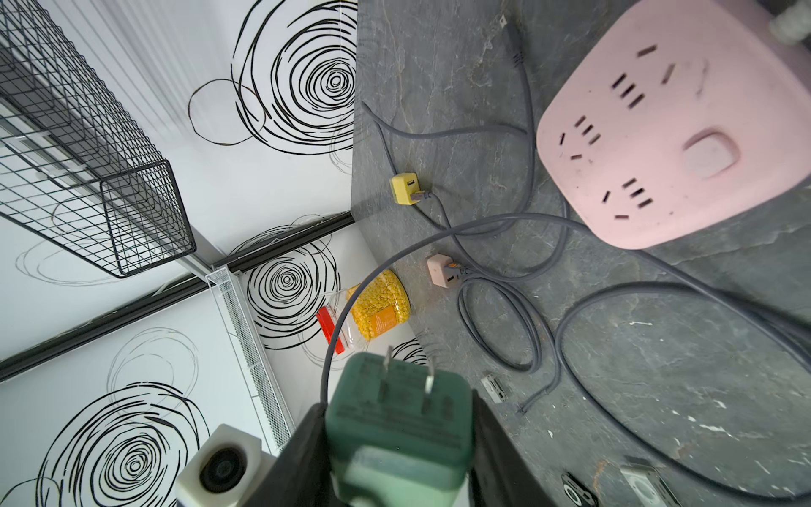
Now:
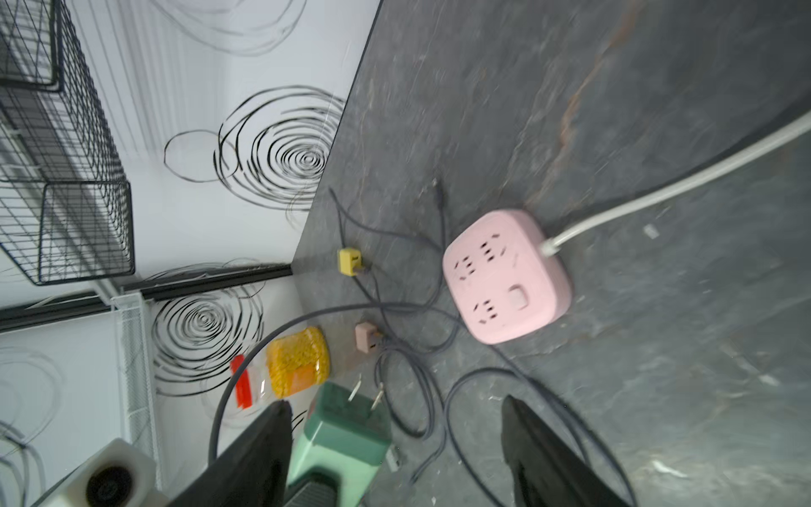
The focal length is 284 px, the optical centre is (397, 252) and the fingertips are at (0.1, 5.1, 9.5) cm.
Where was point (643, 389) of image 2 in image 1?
out of view
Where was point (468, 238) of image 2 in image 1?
[582, 84]
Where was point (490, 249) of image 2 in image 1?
[635, 82]
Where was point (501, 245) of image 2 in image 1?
[662, 63]
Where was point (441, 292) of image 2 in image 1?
[534, 192]
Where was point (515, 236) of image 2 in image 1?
[700, 31]
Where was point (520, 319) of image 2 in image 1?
[714, 195]
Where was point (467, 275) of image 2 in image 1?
[585, 148]
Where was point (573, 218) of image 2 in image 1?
out of view
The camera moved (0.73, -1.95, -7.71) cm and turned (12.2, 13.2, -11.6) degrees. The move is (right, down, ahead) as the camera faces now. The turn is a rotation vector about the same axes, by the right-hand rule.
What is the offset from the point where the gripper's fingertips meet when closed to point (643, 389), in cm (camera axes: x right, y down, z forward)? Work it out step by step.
In image 1: out of view, so can't triangulate
Estimated depth ≈ 19.6 cm
Right of the camera ≈ 17.0 cm
Down from the camera ≈ 8.8 cm
From the fingertips = (right, down, depth) - fingertips = (17.0, 8.8, 19.6) - (0.1, 5.1, 9.5) = (16.9, 3.7, 10.1) cm
Between the fingers? no
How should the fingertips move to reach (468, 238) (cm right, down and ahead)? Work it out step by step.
In image 1: (582, 84)
Lens distortion: small, but non-square pixels can throw off triangulation
Estimated depth ≈ 26.7 cm
Right of the camera = (x - centre x) × depth / focal length = (468 - 397) × 26.7 / 284 = 6.7 cm
Down from the camera = (y - centre y) × depth / focal length = (238 - 252) × 26.7 / 284 = -1.3 cm
From the fingertips = (right, down, depth) - fingertips = (6.7, -1.3, 26.7) - (0.1, 5.1, 9.5) = (6.6, -6.4, 17.2) cm
Between the fingers? no
